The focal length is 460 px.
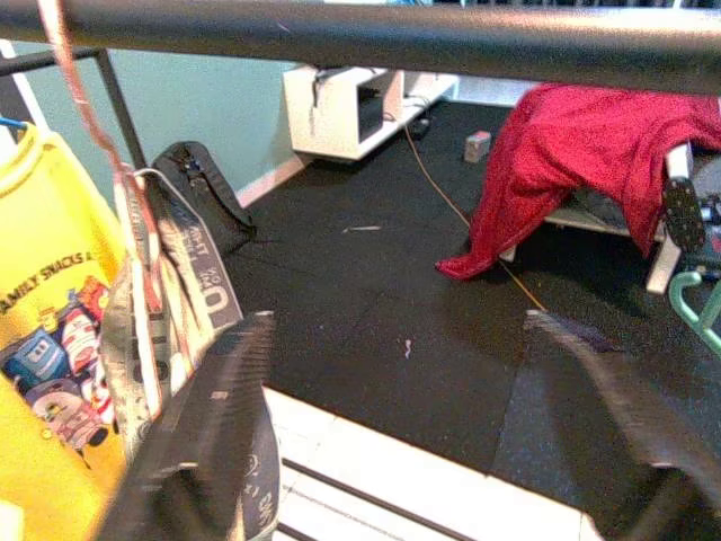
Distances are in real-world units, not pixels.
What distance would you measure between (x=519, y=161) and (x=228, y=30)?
115.9 cm

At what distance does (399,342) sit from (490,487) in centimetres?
41.7

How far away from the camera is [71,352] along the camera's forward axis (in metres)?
0.45

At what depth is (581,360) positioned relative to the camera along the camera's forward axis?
0.09 m

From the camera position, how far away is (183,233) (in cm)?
31.2

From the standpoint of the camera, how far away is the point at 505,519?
86.7 cm

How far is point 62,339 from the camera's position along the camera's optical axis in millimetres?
445

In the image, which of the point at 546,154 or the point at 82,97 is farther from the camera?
the point at 546,154

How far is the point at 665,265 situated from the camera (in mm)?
1241

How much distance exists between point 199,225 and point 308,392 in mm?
855

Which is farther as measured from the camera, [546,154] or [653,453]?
[546,154]

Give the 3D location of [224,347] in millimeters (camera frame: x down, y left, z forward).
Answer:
(16, 26, 92)

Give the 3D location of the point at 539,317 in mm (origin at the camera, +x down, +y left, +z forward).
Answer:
(12, -42, 106)

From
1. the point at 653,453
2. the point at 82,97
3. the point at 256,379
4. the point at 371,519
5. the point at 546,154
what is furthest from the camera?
the point at 546,154

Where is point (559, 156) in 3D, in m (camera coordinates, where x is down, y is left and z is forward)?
(-0.275, -0.501, 1.134)

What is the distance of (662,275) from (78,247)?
1.38 meters

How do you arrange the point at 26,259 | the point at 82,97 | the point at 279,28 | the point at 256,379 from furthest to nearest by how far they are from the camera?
the point at 26,259
the point at 82,97
the point at 279,28
the point at 256,379

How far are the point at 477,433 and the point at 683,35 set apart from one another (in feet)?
3.31

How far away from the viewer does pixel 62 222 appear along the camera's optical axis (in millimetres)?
470

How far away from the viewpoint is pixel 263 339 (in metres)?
0.10

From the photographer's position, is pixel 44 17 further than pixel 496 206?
No

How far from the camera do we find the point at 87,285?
48.5 cm

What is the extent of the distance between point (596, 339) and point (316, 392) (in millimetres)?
1059
